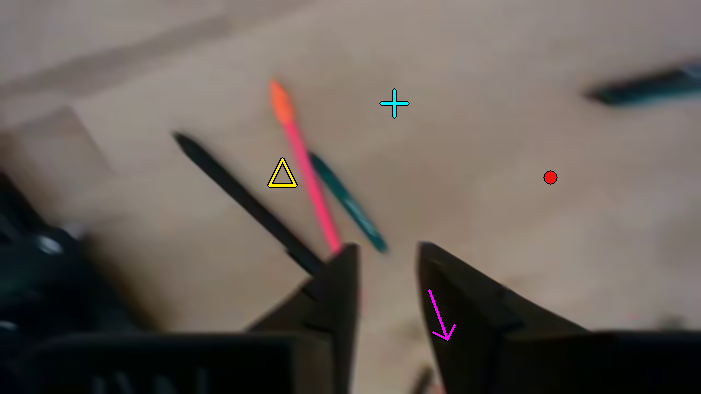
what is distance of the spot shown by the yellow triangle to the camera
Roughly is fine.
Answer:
The distance from the camera to the spot shown by the yellow triangle is 24 centimeters.
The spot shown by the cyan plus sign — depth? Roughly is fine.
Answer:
The camera sees the spot shown by the cyan plus sign at a depth of 23 centimeters.
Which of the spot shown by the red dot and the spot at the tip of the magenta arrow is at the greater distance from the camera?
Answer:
Measured from the camera, the farther of the spot shown by the red dot and the spot at the tip of the magenta arrow is the spot shown by the red dot.
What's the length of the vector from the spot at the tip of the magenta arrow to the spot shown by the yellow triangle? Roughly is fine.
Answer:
A straight line from the spot at the tip of the magenta arrow to the spot shown by the yellow triangle would be 18 centimeters long.
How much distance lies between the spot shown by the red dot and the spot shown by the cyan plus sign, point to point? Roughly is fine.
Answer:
The distance separating the spot shown by the red dot and the spot shown by the cyan plus sign is roughly 13 centimeters.
